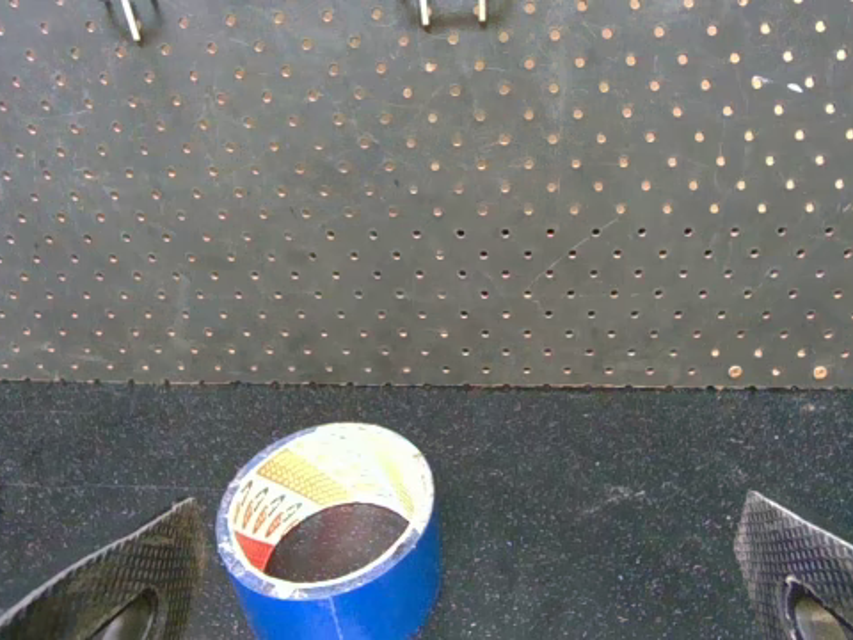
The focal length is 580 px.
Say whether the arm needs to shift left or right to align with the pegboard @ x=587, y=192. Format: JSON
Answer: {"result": "right"}
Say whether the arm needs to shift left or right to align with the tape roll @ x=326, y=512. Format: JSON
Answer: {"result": "left"}
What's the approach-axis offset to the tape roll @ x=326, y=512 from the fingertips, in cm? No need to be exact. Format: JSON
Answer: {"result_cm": 14}
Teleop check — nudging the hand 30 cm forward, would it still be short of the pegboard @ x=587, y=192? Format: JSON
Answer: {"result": false}
